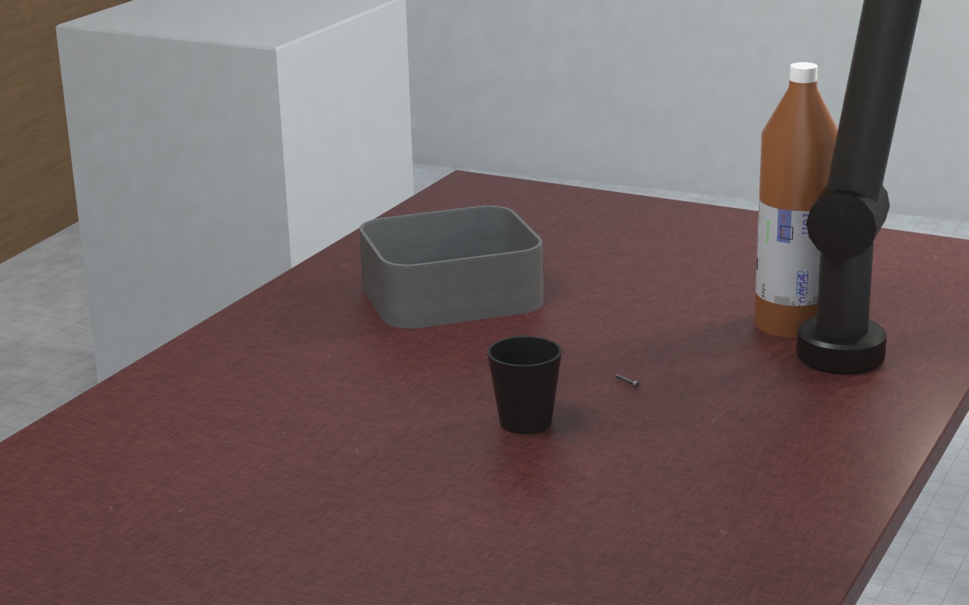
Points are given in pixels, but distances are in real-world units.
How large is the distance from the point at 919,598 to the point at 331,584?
170.7cm

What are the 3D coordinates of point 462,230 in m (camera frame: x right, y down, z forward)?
(-0.028, -0.093, 2.228)

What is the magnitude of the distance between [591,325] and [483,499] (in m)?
0.44

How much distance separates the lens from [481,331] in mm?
2050

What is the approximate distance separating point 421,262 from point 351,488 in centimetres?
58.1

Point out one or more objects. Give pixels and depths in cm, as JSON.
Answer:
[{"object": "bin", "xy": [451, 279], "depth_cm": 205.4}, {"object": "bottle", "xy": [790, 203], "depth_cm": 195.1}]

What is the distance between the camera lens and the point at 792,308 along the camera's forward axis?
6.553 ft

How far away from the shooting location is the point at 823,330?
192.6 centimetres

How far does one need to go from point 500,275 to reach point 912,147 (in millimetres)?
2904

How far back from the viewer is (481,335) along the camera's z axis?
6.691 feet

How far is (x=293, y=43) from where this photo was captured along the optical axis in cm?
305.7

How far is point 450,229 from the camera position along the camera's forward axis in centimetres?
222.3

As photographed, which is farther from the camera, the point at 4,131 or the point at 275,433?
the point at 4,131

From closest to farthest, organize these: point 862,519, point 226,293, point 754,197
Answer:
point 862,519 < point 226,293 < point 754,197

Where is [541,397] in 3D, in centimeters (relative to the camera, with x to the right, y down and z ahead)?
(5.8, 9.7, 177.8)

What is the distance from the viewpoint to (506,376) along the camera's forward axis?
1767mm

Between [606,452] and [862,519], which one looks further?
[606,452]

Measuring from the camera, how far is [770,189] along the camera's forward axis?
196.2 cm
